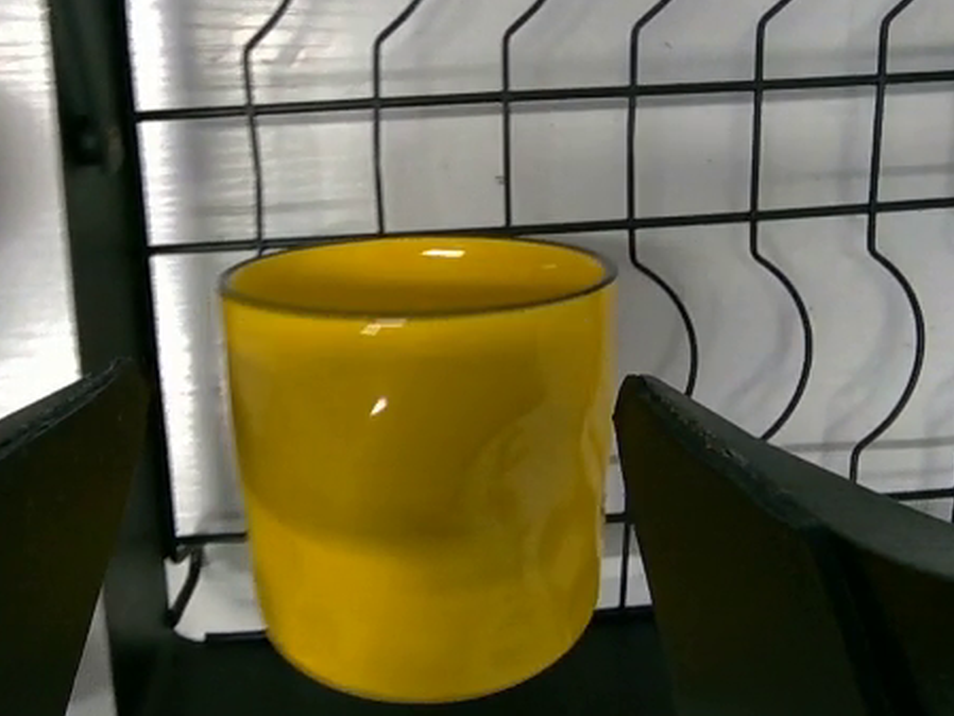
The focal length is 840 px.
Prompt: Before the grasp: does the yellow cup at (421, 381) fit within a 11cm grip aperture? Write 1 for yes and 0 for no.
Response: 1

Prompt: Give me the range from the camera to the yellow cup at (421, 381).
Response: 14.9cm

